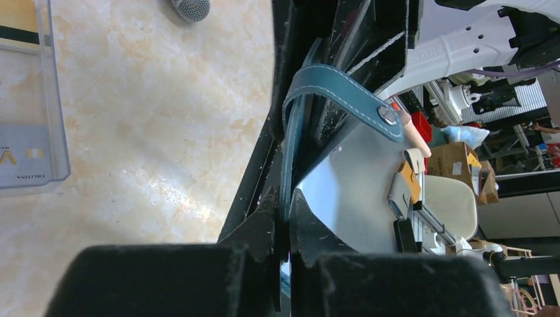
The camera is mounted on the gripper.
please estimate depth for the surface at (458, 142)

The surface at (458, 142) lies at roughly 2.934m from the camera.

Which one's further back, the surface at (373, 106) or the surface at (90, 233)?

Depth comparison of the surface at (373, 106) and the surface at (90, 233): the farther is the surface at (90, 233).

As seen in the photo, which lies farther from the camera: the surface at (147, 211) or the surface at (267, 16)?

Of the surface at (147, 211) and the surface at (267, 16), the one farther from the camera is the surface at (267, 16).

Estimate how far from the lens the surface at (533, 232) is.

The surface at (533, 232) lies at roughly 3.749m from the camera.

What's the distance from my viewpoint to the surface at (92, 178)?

Measured from the camera, the surface at (92, 178) is 0.291m away.

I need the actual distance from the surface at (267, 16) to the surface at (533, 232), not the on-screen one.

The actual distance between the surface at (267, 16) and the surface at (533, 232) is close to 4.788m.

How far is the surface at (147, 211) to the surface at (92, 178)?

From the surface at (147, 211) to the surface at (92, 178) it is 0.066m.

